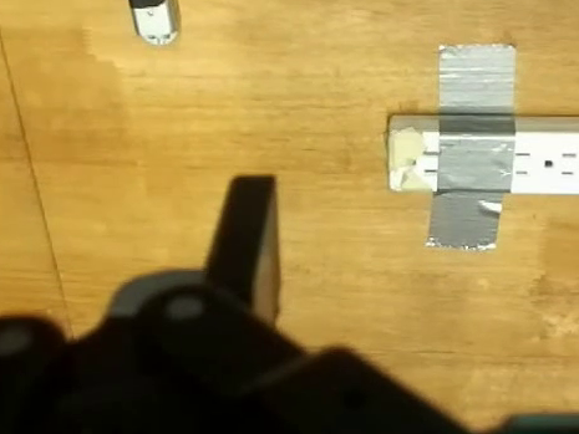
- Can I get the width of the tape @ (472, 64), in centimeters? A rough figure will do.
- Around 5 centimeters, I'd say.
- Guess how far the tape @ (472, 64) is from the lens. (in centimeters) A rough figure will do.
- The depth is 57 centimeters.
